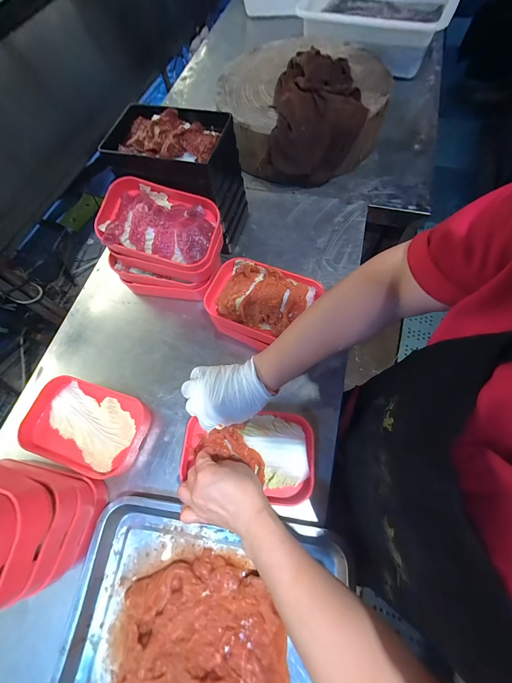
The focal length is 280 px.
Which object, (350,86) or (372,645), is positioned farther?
(350,86)

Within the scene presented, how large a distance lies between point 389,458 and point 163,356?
39.5 centimetres

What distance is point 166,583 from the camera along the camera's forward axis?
0.354m

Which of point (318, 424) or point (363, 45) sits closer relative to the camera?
point (318, 424)

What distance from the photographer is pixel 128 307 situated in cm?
54.8

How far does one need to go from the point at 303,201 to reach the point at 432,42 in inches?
22.63

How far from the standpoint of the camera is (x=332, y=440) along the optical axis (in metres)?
0.429

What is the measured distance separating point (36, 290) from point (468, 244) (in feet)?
4.222

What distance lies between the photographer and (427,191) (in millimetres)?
629

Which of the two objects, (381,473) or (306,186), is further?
(306,186)

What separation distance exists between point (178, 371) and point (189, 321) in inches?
3.81

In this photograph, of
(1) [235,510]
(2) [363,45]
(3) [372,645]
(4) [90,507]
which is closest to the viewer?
(3) [372,645]

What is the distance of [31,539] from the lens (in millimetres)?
288

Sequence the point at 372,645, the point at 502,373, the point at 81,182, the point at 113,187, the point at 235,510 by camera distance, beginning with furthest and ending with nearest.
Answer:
the point at 81,182
the point at 113,187
the point at 235,510
the point at 372,645
the point at 502,373

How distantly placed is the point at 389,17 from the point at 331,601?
1.143 m

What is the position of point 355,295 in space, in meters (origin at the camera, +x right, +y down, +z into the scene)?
(0.115, -0.053, 0.320)

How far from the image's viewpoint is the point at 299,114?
1.813 feet

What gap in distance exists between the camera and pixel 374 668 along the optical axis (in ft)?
0.679

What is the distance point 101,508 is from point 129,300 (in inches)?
14.22

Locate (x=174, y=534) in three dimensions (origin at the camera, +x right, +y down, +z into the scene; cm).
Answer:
(-11.5, 27.2, 39.0)

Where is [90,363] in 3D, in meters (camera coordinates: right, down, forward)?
(-0.306, 0.041, 0.513)

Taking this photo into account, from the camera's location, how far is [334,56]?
0.603 meters

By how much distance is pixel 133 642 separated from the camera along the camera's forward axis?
33.4cm
